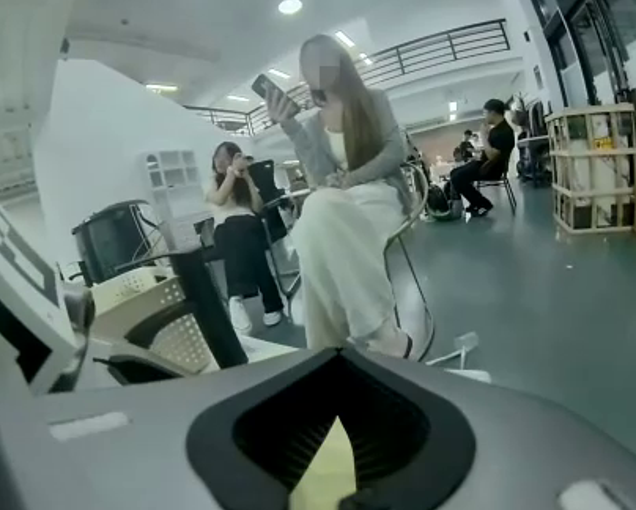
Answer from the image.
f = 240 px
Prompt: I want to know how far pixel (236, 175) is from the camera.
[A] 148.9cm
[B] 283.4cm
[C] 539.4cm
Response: A

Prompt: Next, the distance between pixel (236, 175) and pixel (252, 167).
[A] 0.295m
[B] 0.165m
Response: B

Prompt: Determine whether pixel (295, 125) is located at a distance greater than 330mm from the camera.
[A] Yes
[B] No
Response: A

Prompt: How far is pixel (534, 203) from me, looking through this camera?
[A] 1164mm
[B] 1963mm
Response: B

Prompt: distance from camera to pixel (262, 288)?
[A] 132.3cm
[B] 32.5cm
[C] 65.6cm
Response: A

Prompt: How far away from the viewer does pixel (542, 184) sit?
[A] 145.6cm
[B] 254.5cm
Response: B

